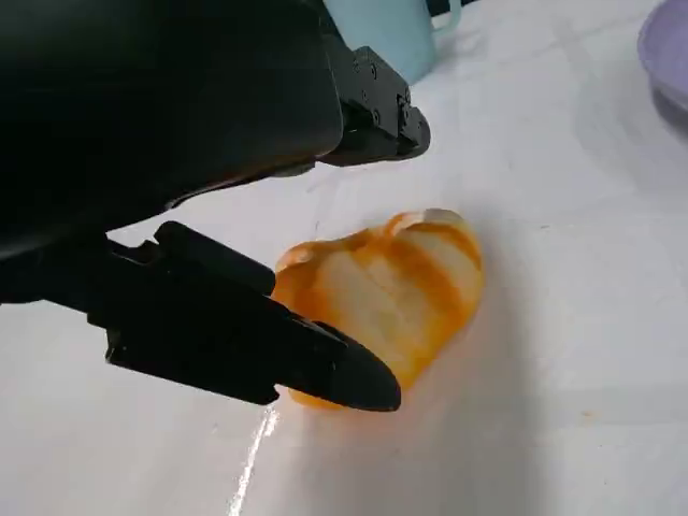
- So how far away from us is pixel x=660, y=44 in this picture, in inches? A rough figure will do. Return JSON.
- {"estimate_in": 9}
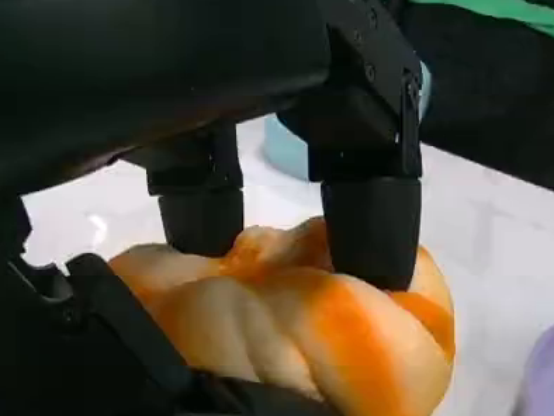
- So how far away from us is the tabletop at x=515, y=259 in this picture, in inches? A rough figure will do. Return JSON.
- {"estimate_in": 14}
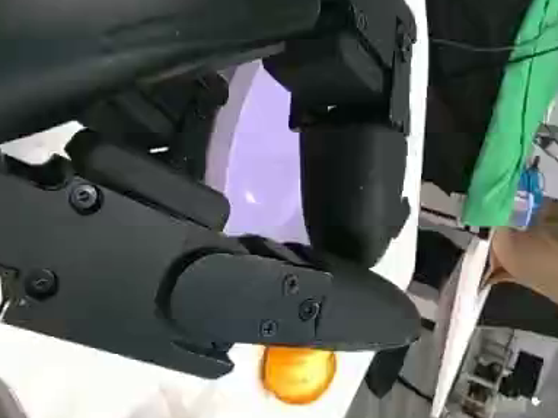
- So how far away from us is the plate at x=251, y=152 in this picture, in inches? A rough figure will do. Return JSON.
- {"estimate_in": 14}
